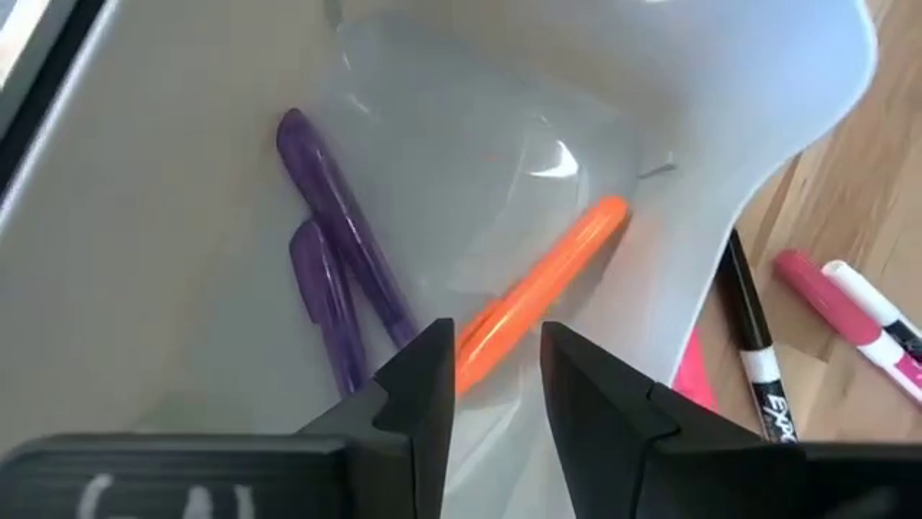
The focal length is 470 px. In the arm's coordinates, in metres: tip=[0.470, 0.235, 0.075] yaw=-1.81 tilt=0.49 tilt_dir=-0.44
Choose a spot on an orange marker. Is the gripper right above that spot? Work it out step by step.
Orange marker: pixel (540, 294)
Where the gripper would land: (483, 340)
Offset right in the picture ~ 0.020 m
Offset up in the picture ~ 0.015 m
Picture right, in the arm's axes = (cos(yaw), sin(yaw)) = (cos(-1.81), sin(-1.81)) = (-0.237, -0.972)
Picture up, in the arm's axes = (-sin(yaw), cos(yaw)) = (0.972, -0.237)
Move = offset right * picture right + offset up * picture up = 0.020 * (-0.237, -0.972) + 0.015 * (0.972, -0.237) = (0.010, -0.023) m
Goal = tip + move = (0.470, 0.235) + (0.010, -0.023) = (0.480, 0.212) m
Length of the move = sqrt(0.010**2 + (-0.023)**2) = 0.025 m
Lined up (within 0.02 m)? 0.025 >= 0.02, so no
